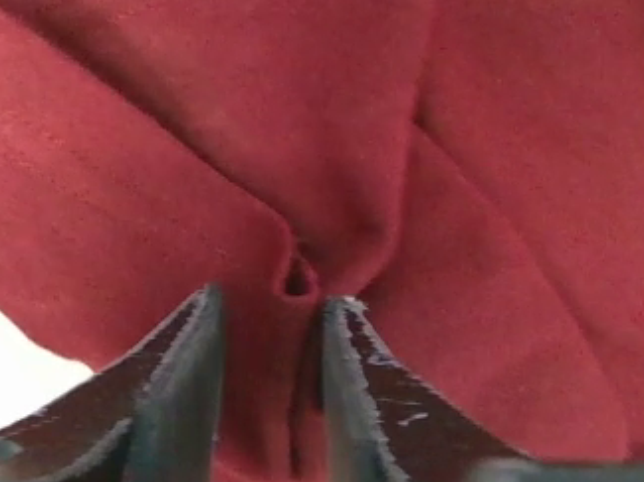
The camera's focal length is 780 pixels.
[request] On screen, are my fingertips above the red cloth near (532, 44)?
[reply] no
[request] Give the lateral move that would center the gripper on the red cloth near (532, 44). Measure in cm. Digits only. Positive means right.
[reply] +6.4
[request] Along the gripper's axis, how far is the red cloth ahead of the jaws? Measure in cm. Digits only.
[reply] 8.1
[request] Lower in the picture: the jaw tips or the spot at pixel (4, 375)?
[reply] the spot at pixel (4, 375)
